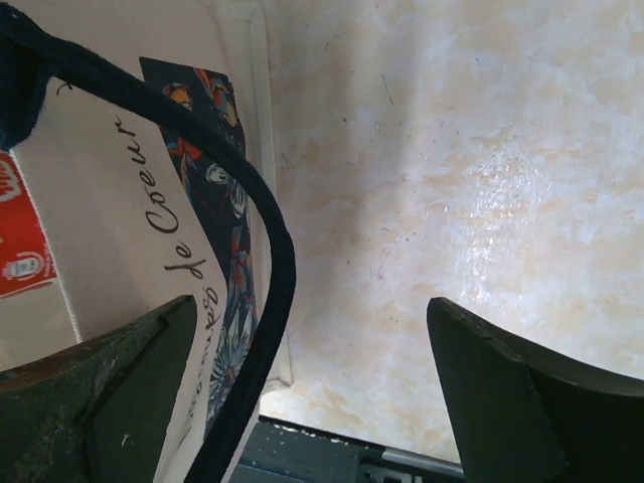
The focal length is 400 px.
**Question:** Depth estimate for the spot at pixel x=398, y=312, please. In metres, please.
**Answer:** Roughly 0.347 m.

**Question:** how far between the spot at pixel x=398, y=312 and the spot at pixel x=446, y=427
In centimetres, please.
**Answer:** Roughly 12.5 cm.

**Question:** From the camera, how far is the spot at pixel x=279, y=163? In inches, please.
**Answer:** Roughly 13.0 in.

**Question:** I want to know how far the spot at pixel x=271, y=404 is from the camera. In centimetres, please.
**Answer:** Roughly 40.8 cm.

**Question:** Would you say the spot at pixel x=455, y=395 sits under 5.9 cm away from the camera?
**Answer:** No.

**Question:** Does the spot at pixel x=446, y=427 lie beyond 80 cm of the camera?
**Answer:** No.

